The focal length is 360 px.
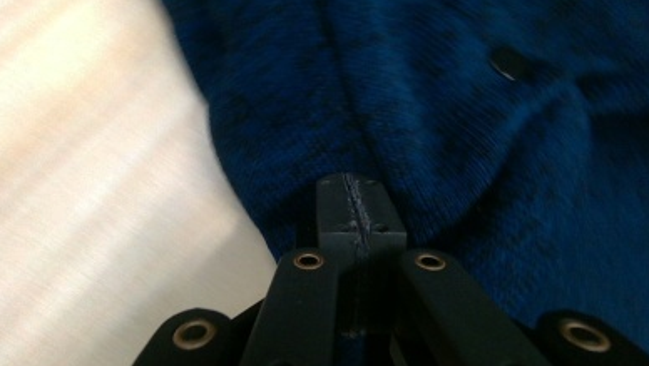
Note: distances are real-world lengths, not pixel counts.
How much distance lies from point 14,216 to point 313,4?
0.106 meters

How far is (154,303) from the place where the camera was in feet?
0.341

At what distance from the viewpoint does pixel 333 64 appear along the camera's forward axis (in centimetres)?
9.9

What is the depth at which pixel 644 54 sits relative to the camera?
0.385 ft

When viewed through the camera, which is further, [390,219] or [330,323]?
[390,219]

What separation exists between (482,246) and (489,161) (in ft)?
0.074

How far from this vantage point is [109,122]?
11.1 centimetres

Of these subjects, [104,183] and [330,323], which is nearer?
[330,323]

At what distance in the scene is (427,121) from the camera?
0.101 meters

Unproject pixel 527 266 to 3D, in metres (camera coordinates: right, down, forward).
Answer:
(0.053, 0.022, 0.096)

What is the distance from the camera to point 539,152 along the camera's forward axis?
0.340 feet

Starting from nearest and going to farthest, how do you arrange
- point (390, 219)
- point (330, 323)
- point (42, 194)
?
point (330, 323), point (390, 219), point (42, 194)

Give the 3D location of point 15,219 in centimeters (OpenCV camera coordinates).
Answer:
(-9.0, 1.1, 10.3)

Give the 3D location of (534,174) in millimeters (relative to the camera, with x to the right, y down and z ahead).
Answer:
(57, -2, 100)

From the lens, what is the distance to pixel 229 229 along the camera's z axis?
0.110 meters

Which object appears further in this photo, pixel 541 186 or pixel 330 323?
pixel 541 186

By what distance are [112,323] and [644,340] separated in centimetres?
14.9

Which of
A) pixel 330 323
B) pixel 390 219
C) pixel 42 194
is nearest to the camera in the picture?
pixel 330 323

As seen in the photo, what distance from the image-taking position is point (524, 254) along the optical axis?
96 millimetres

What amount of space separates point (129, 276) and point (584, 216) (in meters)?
0.135

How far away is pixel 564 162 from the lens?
105 millimetres

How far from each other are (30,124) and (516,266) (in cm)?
14.6
